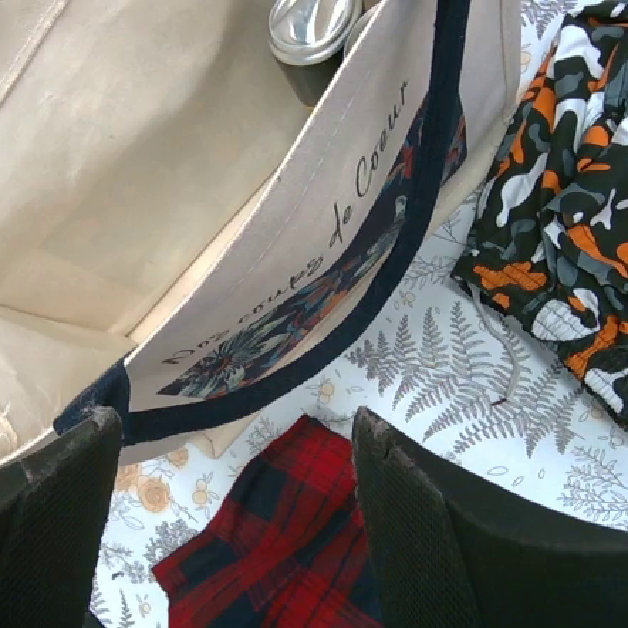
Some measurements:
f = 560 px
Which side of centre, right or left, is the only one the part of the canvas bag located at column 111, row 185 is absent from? Right.
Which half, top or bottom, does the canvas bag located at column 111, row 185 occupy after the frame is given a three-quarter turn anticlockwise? Top.
